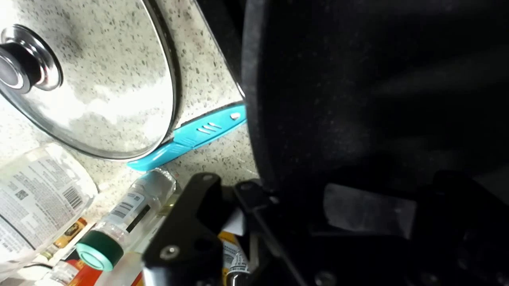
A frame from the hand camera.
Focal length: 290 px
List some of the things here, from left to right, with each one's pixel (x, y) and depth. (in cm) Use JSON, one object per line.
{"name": "clear plastic bottle", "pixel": [44, 190], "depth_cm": 35.9}
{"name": "glass pot lid", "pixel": [96, 76], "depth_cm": 29.4}
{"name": "clear bottle green cap", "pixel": [98, 250], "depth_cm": 26.1}
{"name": "clear plastic bottle", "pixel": [103, 246], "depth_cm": 26.5}
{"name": "turquoise knife", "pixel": [196, 133], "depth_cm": 28.5}
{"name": "black stovetop", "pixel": [224, 18], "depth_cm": 15.8}

